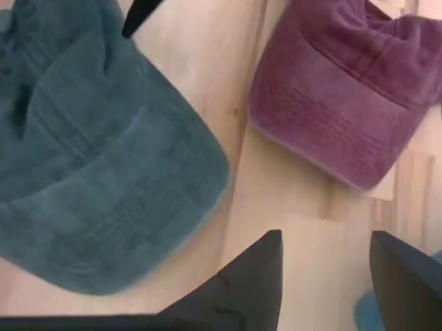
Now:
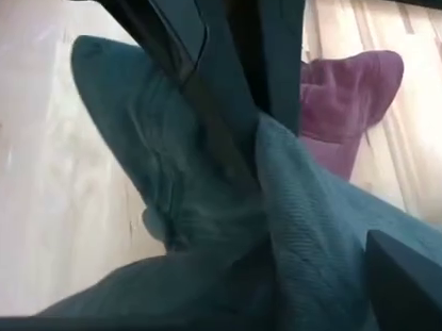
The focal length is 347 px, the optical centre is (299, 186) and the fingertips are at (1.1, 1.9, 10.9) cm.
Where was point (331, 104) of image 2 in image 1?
[409, 63]
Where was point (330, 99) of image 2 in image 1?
[410, 57]
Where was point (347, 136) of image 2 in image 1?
[415, 103]
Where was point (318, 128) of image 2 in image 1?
[388, 84]
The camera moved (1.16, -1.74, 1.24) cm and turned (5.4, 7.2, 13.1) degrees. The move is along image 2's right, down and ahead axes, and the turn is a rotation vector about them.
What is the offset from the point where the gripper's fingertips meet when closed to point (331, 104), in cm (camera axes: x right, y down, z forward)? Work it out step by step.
Match in image 1: (409, 63)
Lens distortion: small, but there's too little parallax to triangulate reliably
Depth by eye ≈ 27.6 cm
Right of the camera = (x - centre x) × depth / focal length = (331 - 299) × 27.6 / 347 = 2.5 cm
Down from the camera = (y - centre y) × depth / focal length = (104 - 186) × 27.6 / 347 = -6.5 cm
Offset = (right, down, depth) - fingertips = (2.5, -6.5, 27.6) - (1.1, 1.9, 10.9) = (1.4, -8.4, 16.7) cm
Is that point where the fingertips would close? no
